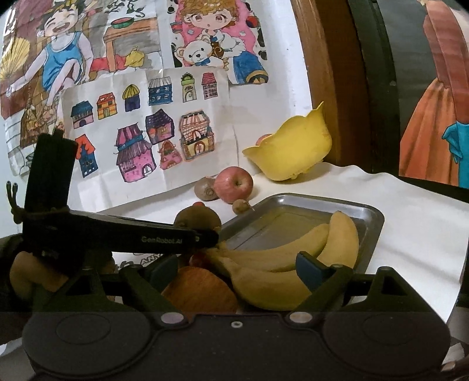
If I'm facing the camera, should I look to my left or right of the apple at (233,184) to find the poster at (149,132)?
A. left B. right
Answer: B.
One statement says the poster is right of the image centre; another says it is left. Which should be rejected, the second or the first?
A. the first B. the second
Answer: A.
